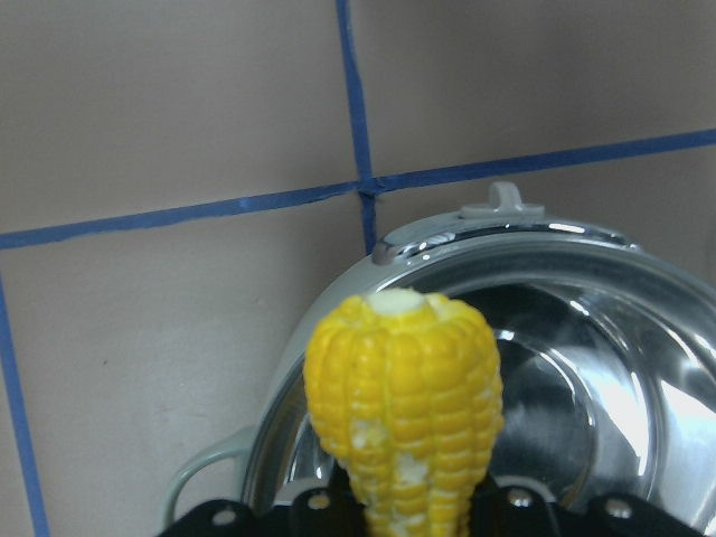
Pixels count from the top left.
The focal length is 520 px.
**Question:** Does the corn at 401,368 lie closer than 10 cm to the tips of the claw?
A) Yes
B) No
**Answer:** A

